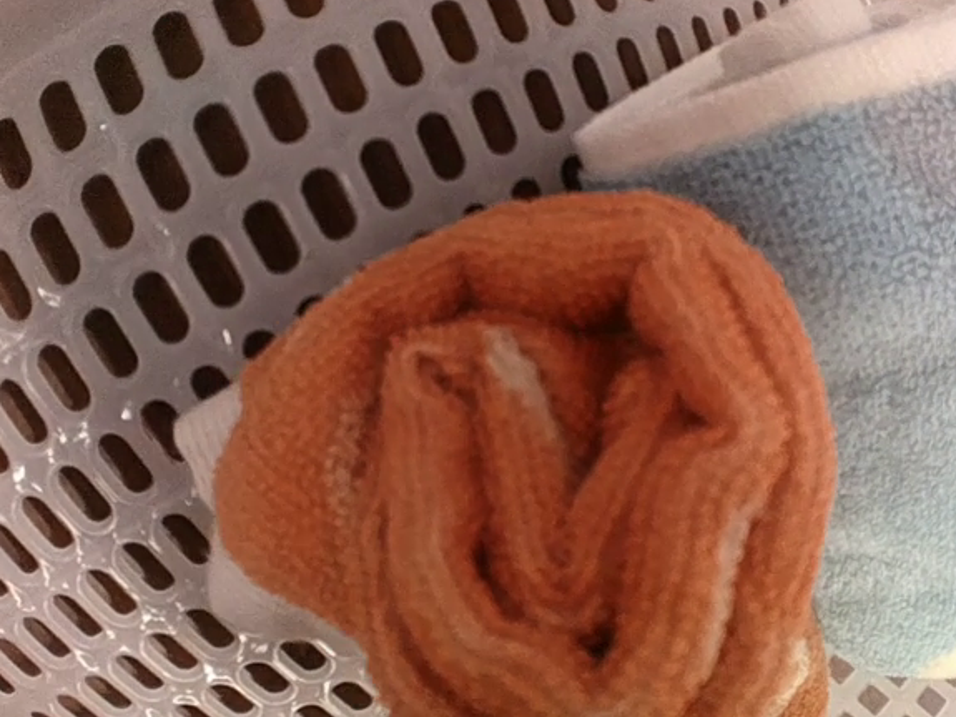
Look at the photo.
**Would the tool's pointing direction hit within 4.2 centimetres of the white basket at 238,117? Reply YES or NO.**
NO

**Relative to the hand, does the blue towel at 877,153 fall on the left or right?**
right

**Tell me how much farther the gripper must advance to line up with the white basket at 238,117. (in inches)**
0.4

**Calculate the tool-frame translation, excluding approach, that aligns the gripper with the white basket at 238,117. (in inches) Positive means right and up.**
(-1.7, 3.5)

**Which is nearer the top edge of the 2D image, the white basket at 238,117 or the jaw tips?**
the white basket at 238,117

